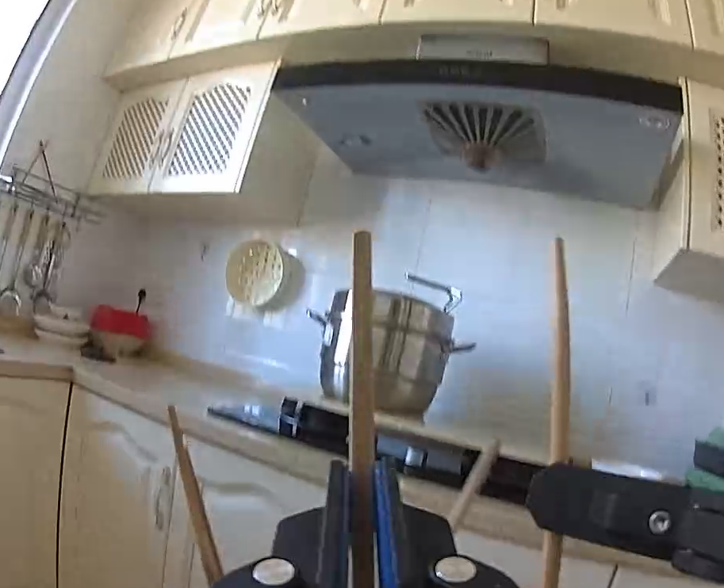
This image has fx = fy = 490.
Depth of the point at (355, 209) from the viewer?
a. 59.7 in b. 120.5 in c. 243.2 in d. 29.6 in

a

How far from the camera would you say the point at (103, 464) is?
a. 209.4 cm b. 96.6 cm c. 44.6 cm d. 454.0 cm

b

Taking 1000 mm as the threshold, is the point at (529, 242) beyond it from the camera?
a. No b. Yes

b

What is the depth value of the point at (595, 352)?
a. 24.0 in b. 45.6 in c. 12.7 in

b

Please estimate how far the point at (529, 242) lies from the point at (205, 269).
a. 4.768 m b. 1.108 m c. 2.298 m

b

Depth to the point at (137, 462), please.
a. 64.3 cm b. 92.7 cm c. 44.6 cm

b

